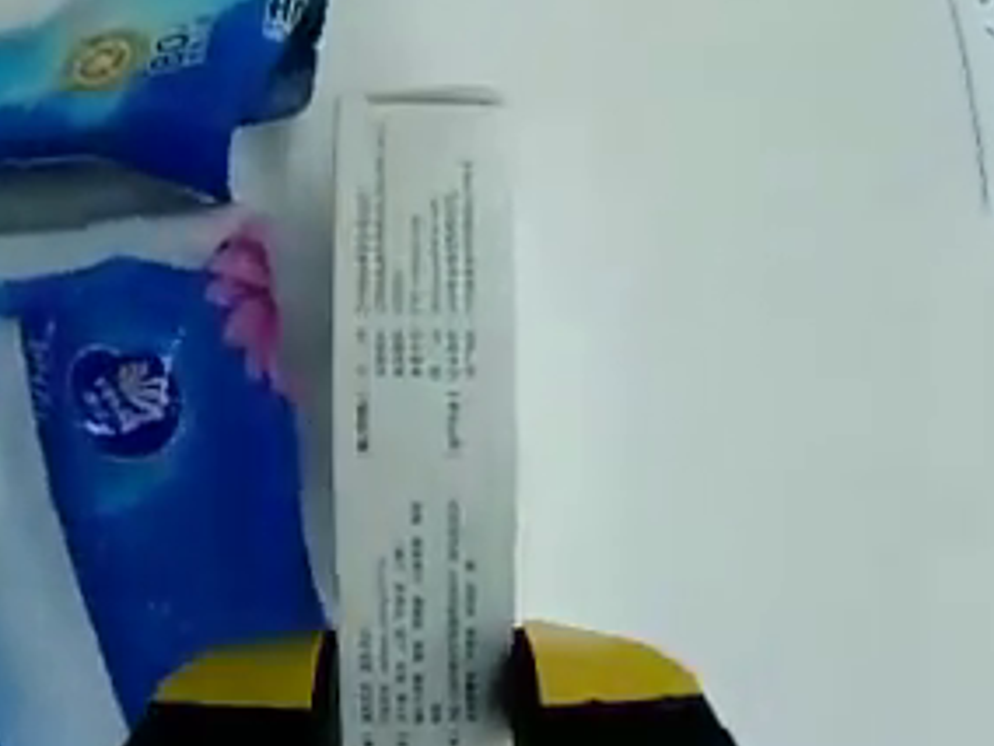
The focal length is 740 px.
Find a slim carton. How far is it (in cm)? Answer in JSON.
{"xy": [421, 429], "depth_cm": 10.6}
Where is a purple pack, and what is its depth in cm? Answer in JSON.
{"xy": [92, 537], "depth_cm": 10.1}
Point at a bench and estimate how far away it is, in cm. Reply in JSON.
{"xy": [701, 180], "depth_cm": 18.7}
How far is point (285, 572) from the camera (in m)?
0.116
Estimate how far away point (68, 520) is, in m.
0.101
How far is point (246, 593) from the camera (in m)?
0.111
